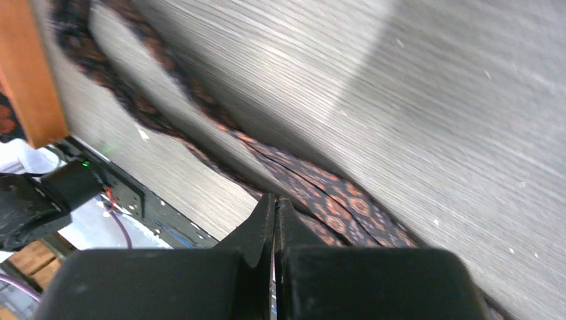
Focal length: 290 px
Does the point at (410, 166) lie farther from the camera than the point at (550, 119)? (yes/no)
yes
Could you check if the point at (508, 210) is closer to the camera than 10 inches? (yes/no)
yes
How far away does the point at (171, 114) sit from the point where this was shot (inches)? A rough figure will do.
11
Which has the larger depth value, the point at (468, 249) or the point at (562, 194)?
point at (468, 249)
Camera-to-point at (503, 292) range (inches)? A rough figure will do.
8
distance the point at (171, 114) and the point at (503, 292)
Measure in inches. A rough figure will do.
12
Find the distance between the point at (508, 210) and the point at (562, 194). Measure in inches. A rough figure will do.
1
